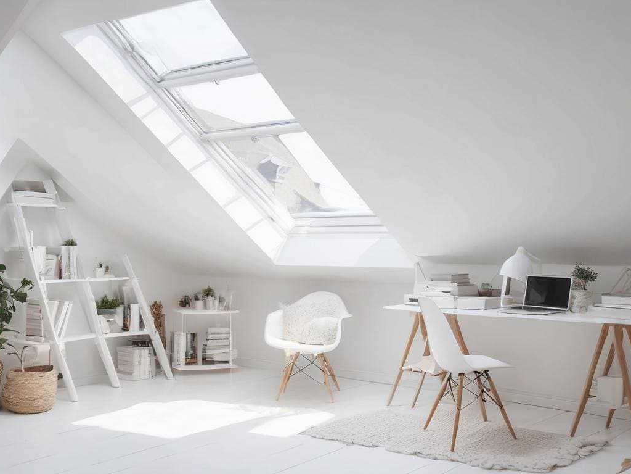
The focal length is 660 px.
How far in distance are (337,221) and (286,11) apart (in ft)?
7.75

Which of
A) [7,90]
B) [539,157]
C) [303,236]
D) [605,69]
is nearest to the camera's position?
[605,69]

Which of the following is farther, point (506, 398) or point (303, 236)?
point (303, 236)

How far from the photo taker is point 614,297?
351cm

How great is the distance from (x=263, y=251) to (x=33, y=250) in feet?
5.38

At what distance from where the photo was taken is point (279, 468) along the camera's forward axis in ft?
10.3

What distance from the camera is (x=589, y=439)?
3489 millimetres

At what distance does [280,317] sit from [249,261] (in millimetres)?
643

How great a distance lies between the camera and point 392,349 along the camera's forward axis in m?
5.07

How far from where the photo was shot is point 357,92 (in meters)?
3.25

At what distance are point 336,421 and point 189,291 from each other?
266cm

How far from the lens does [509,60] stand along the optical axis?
107 inches

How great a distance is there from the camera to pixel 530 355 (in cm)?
436

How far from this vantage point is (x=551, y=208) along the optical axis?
11.9 ft

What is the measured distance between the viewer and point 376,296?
204 inches

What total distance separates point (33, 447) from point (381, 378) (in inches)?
101

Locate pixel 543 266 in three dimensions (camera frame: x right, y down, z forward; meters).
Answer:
(1.50, 0.20, 4.33)

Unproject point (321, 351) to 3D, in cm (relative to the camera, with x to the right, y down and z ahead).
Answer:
(5, 79, 457)

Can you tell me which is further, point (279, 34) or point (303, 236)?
point (303, 236)

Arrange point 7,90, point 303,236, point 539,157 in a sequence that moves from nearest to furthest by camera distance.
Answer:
point 539,157, point 7,90, point 303,236

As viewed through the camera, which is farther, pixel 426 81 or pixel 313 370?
pixel 313 370

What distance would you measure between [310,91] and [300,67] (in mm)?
171

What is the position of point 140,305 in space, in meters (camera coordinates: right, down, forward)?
(-1.42, 0.55, 5.39)
